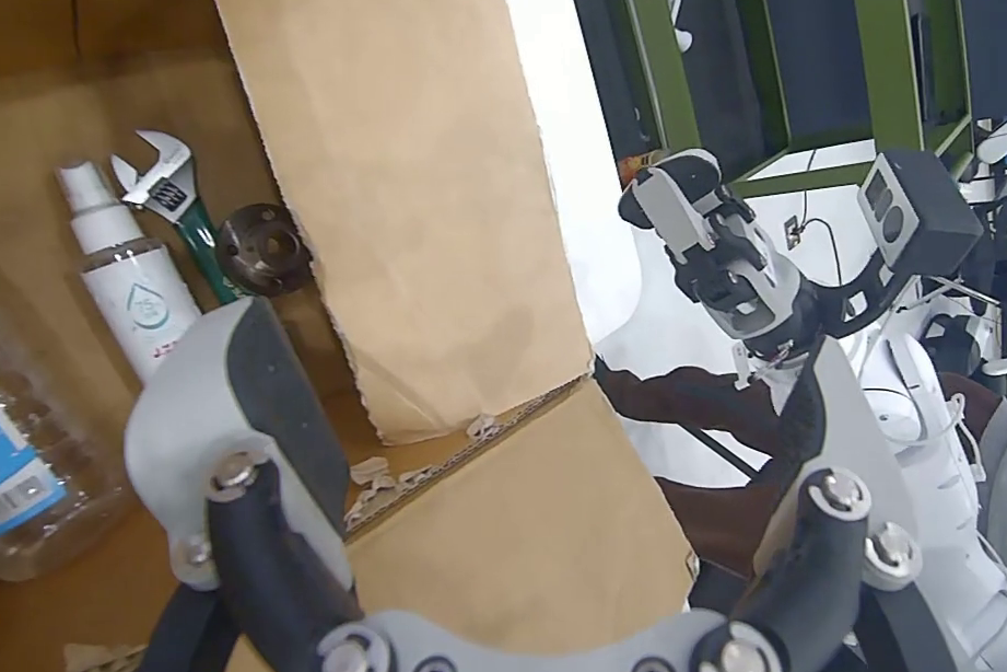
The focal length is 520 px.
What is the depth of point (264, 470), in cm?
8.0
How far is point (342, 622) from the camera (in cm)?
6.7
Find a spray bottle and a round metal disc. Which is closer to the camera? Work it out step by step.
Spray bottle: at (130, 278), depth ≈ 24.8 cm
Round metal disc: at (259, 246), depth ≈ 30.2 cm
Compare the depths: 24.8 < 30.2
Answer: spray bottle
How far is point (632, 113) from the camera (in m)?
1.242
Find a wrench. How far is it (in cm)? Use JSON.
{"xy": [163, 176], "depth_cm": 27.8}
